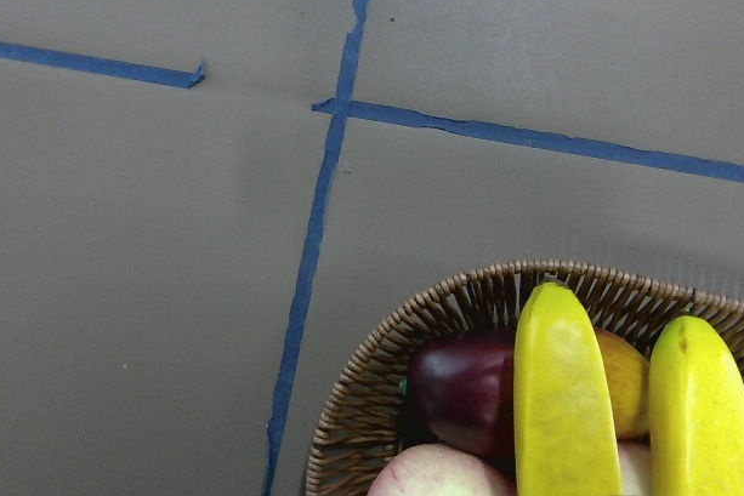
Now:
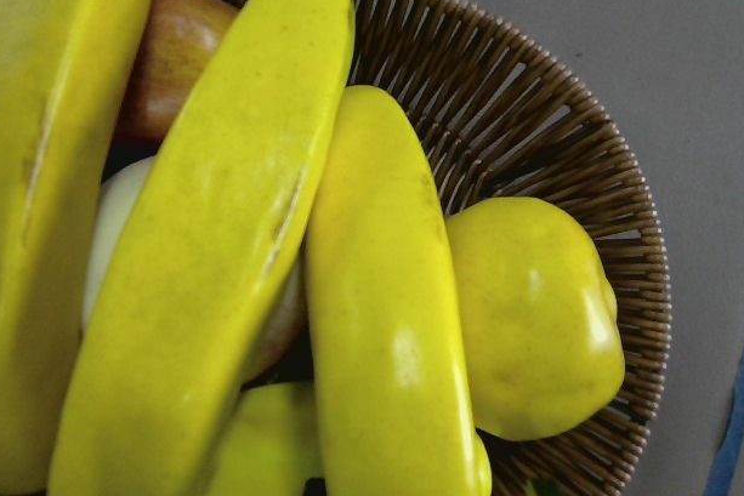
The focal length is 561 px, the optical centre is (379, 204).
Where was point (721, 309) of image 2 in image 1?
out of view
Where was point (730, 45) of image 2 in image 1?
out of view
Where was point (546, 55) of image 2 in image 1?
out of view
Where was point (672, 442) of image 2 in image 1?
out of view
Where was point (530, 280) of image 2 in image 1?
out of view
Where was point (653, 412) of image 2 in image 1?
out of view
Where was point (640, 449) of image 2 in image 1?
out of view
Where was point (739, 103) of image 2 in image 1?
out of view
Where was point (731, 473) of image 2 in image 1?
out of view
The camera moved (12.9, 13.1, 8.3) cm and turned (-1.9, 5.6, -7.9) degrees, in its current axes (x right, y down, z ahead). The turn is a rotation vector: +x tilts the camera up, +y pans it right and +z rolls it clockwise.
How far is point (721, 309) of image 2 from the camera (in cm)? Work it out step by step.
Same point in image 1: out of view, so can't triangulate
Depth by eye ≈ 24.1 cm
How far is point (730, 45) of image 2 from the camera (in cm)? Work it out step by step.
Same point in image 1: out of view, so can't triangulate
Depth by eye ≈ 24.7 cm
